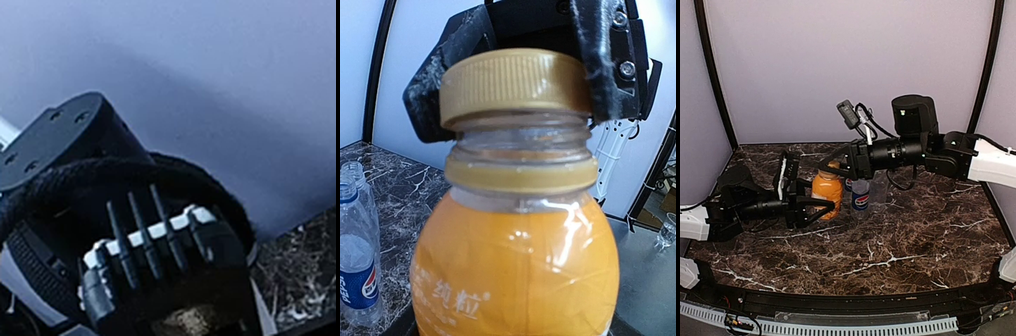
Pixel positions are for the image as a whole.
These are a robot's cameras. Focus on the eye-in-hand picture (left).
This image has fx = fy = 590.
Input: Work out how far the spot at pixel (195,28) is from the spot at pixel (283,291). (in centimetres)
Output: 29.4 cm
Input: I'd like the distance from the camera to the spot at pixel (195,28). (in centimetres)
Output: 60.6 cm
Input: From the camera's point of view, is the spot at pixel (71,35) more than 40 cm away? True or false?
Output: True
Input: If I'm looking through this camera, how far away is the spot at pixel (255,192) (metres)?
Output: 0.704 m
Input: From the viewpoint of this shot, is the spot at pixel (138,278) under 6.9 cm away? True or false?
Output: False
